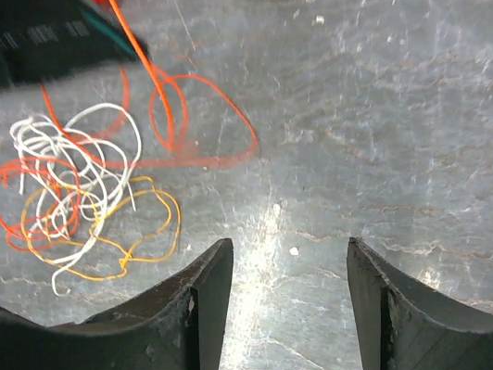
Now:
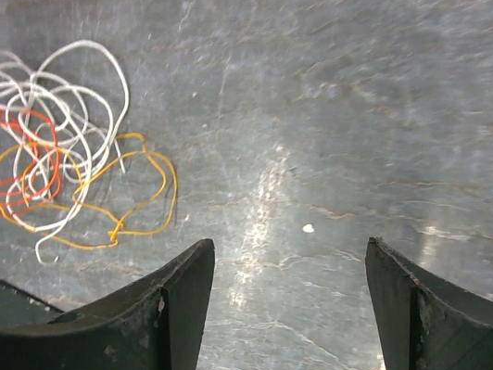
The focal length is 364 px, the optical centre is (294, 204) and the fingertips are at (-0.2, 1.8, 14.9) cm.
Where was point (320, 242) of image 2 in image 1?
[304, 263]
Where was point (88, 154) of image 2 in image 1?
[104, 194]
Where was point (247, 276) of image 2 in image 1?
[241, 297]
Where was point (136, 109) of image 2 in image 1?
[147, 157]
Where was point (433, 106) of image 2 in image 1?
[391, 145]
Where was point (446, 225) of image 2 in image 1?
[410, 242]
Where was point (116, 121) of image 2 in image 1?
[130, 167]
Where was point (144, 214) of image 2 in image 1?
[151, 246]
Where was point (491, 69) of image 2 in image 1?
[435, 114]
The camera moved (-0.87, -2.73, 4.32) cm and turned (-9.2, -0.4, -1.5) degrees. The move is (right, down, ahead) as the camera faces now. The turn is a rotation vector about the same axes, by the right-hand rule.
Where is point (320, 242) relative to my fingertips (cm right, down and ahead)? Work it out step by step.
Match in image 1: (304, 263)
Lens distortion: small
Corrected for the turn = (304, 263) rotated by (9.2, 0.4, 1.5) degrees = (306, 204)
Shift in y = 204 - 242 = -38 px
Pixels from centre = 204 - 204 = 0 px
Depth = (focal length * move down - pixels from centre * move ahead) / shift = (364 * (-2.73) - 0 * 4.32) / (-38) = (-993.72 - 0) / (-38) = -993.72 / (-38) = 26.2 cm
Right of the camera = (x - centre x) * depth / focal length = (320 - 294) * 26.2 / 364 = 1.9 cm
Down from the camera = (y - centre y) * depth / focal length = (242 - 204) * 26.2 / 364 = 2.7 cm
From the fingertips = (right, down, depth) - fingertips = (1.9, 2.7, 26.2) - (-0.2, 1.8, 14.9) = (2.1, 0.9, 11.3) cm
Between the fingers? no
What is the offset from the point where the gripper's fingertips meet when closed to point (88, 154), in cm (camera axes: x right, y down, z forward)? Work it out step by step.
Match in image 1: (104, 194)
Lens distortion: small
Corrected for the turn = (104, 194) rotated by (9.2, 0.4, 1.5) degrees = (105, 130)
Shift in y = 130 - 154 = -24 px
Pixels from centre = 130 - 204 = -74 px
Depth = (focal length * move down - pixels from centre * move ahead) / shift = (364 * (-2.73) - (-74) * 4.32) / (-24) = (-993.72 - (-319.68)) / (-24) = -674.04 / (-24) = 28.1 cm
Right of the camera: about -16.1 cm
Down from the camera: about -3.9 cm
From the fingertips = (right, down, depth) - fingertips = (-16.1, -3.9, 28.1) - (-0.2, 1.8, 14.9) = (-15.9, -5.7, 13.2) cm
Between the fingers? no
